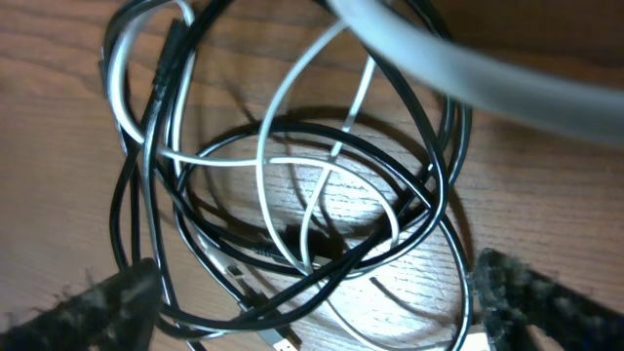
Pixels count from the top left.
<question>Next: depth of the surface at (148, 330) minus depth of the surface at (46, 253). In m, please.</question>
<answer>around -0.155 meters</answer>
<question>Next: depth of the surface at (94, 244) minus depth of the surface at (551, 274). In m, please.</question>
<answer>around 0.091 meters</answer>
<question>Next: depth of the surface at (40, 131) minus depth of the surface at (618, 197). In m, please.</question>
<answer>around 0.085 meters</answer>
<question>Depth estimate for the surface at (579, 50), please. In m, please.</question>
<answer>around 0.100 meters</answer>
